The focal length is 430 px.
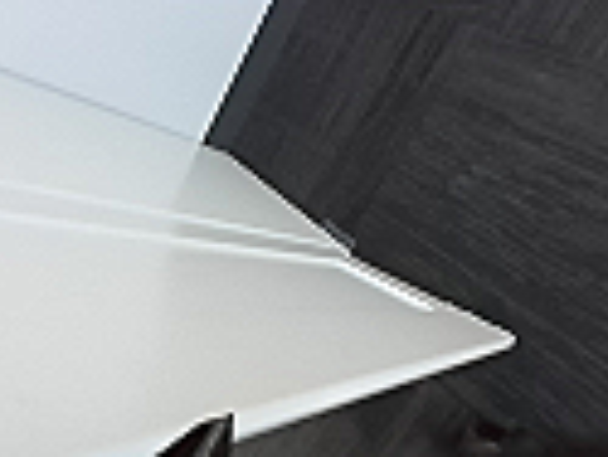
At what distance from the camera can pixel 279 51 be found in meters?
1.267

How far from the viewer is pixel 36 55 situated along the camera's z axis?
2.957ft

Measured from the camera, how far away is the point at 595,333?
705 mm

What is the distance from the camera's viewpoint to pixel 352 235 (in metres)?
1.008

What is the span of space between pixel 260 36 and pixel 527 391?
108.9 centimetres

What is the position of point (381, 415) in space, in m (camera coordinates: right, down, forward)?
(0.163, 0.393, 0.889)

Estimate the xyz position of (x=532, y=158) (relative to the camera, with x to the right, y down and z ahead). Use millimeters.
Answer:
(432, -133, 812)

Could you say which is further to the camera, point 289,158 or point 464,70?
point 289,158

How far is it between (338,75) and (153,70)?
0.478m

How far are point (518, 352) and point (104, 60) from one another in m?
1.083

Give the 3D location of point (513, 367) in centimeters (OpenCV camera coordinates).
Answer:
(37.6, 24.9, 76.6)

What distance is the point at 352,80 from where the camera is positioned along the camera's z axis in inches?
42.95

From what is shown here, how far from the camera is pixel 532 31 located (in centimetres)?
85.5

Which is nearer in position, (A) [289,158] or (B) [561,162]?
(B) [561,162]

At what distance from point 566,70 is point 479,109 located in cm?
16.2

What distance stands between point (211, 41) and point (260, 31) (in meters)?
0.149

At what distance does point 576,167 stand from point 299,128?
662mm

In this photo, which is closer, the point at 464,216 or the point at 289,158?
the point at 464,216

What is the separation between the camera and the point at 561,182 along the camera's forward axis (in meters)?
0.775

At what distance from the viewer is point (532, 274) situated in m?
0.775

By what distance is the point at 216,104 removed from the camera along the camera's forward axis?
1.256 meters
